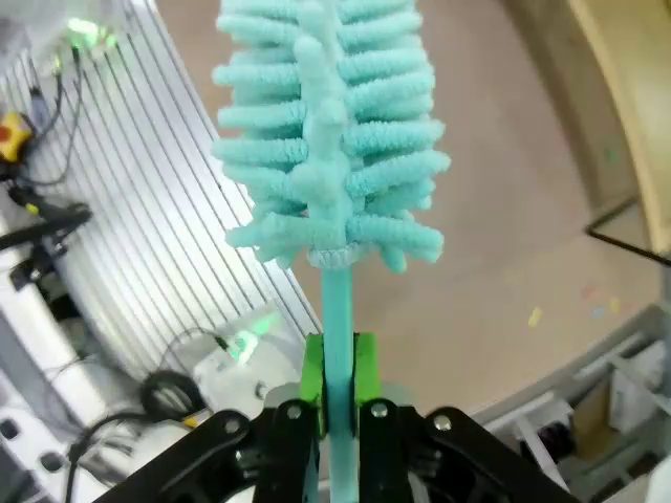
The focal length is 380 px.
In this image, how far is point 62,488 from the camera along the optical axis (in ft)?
2.404

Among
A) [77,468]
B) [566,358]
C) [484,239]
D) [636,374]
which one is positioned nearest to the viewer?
[484,239]

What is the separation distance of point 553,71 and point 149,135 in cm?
68.2

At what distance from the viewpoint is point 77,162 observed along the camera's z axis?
2.019 ft

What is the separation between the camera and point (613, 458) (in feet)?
5.654

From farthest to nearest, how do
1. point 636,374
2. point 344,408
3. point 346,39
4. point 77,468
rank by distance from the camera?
1. point 636,374
2. point 77,468
3. point 344,408
4. point 346,39

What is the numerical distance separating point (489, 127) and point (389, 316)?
306 millimetres

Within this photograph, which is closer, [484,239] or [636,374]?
[484,239]

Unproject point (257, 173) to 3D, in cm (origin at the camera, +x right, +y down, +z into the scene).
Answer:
(-2.2, -2.4, 10.3)

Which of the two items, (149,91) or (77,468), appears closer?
(149,91)

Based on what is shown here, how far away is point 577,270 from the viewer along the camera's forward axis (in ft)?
1.708

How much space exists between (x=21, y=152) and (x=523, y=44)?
95.7cm

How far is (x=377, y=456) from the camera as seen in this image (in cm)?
8.3

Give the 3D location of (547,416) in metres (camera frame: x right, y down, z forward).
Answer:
(1.019, 0.756, 1.514)

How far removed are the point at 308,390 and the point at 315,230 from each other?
5.0 centimetres

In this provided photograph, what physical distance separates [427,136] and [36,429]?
3.483 ft

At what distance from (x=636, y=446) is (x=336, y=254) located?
288.6 cm

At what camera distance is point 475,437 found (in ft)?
0.285

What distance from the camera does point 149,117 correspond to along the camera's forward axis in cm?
60.0

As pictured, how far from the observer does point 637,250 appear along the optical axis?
0.375 metres

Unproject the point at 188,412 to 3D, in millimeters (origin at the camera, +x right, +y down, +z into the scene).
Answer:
(-324, 336, 742)

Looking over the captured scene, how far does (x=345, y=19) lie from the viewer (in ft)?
0.304

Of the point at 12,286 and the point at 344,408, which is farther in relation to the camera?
the point at 12,286
